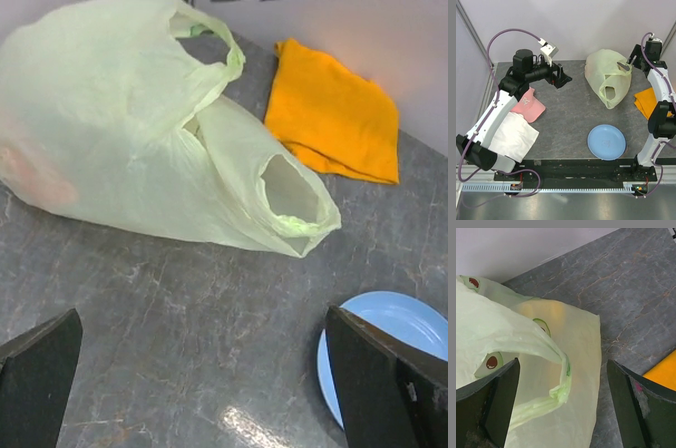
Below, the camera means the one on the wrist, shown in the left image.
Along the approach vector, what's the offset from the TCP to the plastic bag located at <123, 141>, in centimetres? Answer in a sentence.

To be level with the plastic bag located at <123, 141>, the gripper must still advance 27.5 cm.

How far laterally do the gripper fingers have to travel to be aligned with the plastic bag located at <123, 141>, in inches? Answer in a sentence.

The left/right gap between the gripper fingers and the plastic bag located at <123, 141> measures 3.1 in left.

